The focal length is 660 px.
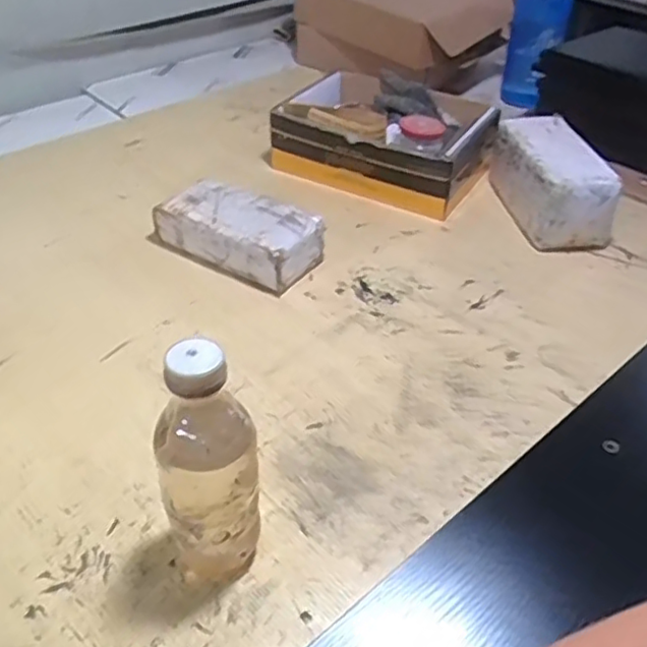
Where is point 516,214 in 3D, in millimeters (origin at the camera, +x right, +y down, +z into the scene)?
(294, -167, 1006)

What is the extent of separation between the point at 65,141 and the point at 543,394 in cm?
93.8

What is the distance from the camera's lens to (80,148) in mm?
1160

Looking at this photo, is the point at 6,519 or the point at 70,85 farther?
the point at 70,85

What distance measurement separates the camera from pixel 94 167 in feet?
3.63

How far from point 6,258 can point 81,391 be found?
32.0 centimetres

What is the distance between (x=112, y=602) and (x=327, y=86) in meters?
0.95

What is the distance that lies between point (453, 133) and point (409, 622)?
2.807 ft

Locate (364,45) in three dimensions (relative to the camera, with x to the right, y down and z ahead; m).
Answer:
(0.091, -0.615, 1.461)

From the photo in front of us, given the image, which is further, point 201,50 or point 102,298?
point 201,50

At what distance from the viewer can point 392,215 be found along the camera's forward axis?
1013 mm

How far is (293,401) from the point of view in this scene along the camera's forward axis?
0.69 m

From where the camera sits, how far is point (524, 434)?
2.168 ft

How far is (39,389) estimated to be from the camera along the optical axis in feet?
2.29

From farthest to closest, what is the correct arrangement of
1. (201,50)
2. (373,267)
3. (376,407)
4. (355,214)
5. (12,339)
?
(201,50)
(355,214)
(373,267)
(12,339)
(376,407)

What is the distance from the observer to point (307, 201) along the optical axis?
1040 mm

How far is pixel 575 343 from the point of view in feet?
2.52

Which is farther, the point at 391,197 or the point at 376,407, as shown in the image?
the point at 391,197

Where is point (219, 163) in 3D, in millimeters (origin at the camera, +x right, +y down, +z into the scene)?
(-179, -275, 1136)

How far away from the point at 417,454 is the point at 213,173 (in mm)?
668

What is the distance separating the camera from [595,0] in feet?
8.07

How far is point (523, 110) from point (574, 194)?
0.68 m

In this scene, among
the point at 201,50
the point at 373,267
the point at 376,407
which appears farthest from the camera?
the point at 201,50
